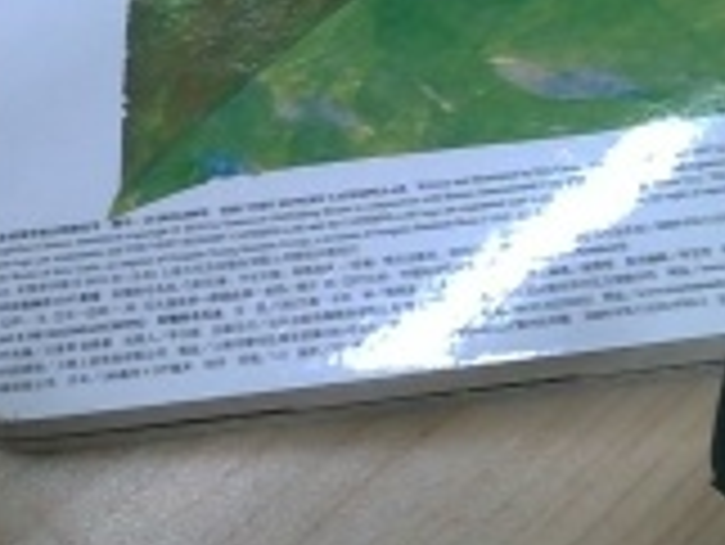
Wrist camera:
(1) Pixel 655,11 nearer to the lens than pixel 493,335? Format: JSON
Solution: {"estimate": false}
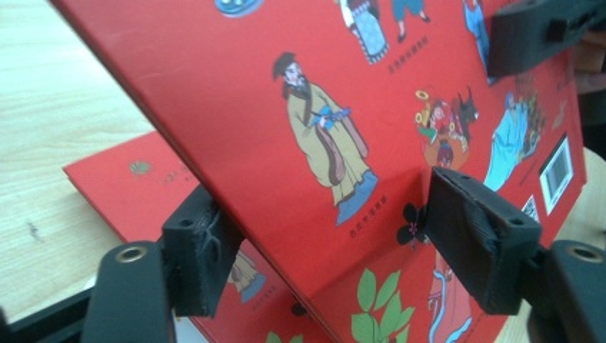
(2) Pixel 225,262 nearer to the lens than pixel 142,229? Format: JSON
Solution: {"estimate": true}
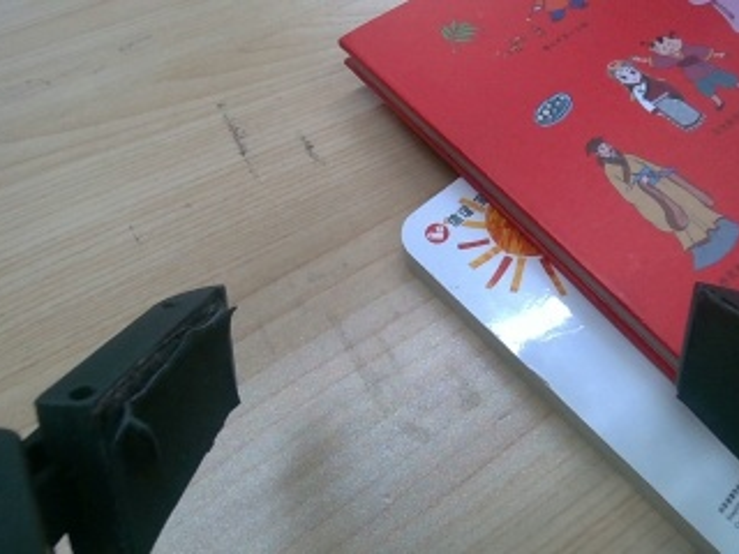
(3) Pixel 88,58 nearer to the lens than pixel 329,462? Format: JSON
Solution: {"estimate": false}
